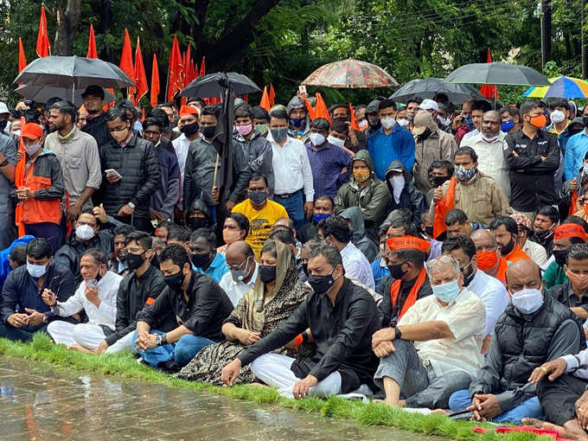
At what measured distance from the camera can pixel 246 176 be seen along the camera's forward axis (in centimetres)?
1297

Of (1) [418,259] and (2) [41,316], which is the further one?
(2) [41,316]

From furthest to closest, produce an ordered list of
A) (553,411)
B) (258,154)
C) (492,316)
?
(258,154)
(492,316)
(553,411)

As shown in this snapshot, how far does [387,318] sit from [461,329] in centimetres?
112

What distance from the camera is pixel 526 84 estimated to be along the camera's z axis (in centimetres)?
1449

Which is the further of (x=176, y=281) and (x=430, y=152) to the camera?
(x=430, y=152)

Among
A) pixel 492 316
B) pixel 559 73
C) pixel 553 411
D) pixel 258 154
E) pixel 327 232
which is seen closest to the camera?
pixel 553 411

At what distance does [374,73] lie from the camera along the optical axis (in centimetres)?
1602

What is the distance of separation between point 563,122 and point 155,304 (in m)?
7.40

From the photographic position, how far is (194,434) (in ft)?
24.3

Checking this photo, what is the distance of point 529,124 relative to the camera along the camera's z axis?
12578 millimetres

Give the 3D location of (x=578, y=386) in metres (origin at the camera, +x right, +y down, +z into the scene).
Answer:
(2.06, 1.21, 7.40)

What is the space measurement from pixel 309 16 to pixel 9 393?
19622 millimetres

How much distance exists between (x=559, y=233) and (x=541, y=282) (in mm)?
2106

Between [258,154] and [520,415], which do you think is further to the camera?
[258,154]

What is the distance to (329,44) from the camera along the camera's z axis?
3155 cm

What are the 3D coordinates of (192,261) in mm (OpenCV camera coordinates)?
(-1111, 449, 11164)

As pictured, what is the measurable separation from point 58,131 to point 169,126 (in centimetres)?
183

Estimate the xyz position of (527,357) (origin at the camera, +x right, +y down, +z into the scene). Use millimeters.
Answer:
(1764, 1038, 7727)

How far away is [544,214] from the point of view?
1130 cm

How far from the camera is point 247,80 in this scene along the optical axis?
54.6 ft

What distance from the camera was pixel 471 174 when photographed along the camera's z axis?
38.7ft

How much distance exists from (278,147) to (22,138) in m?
3.20
